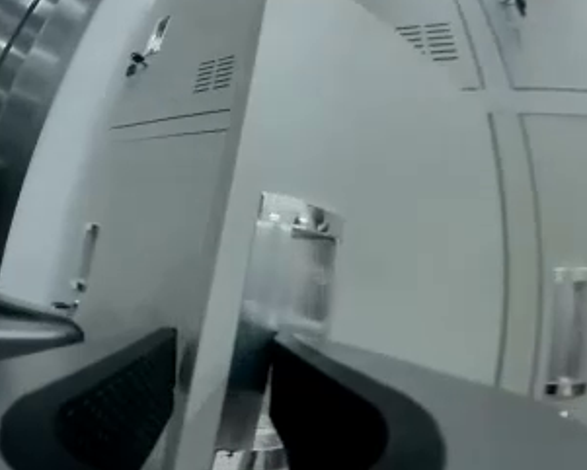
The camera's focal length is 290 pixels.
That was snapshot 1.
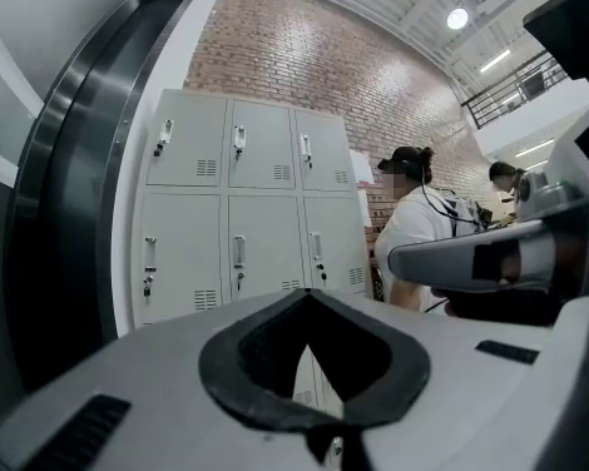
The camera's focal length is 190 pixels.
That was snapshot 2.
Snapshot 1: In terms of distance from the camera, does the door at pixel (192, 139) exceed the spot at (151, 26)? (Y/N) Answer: N.
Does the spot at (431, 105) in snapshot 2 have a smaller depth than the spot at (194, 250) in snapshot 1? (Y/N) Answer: N.
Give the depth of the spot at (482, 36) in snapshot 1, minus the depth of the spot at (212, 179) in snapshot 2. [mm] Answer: -344
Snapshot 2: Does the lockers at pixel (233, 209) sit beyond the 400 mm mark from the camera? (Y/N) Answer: Y.
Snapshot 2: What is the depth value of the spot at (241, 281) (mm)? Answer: 631
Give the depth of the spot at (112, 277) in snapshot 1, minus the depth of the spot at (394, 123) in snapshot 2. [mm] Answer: -1325
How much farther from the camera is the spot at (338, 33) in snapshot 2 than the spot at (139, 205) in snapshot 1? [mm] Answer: 1197
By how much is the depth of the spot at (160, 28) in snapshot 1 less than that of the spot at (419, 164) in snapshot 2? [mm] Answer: 330
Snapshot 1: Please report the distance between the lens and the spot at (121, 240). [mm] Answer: 374
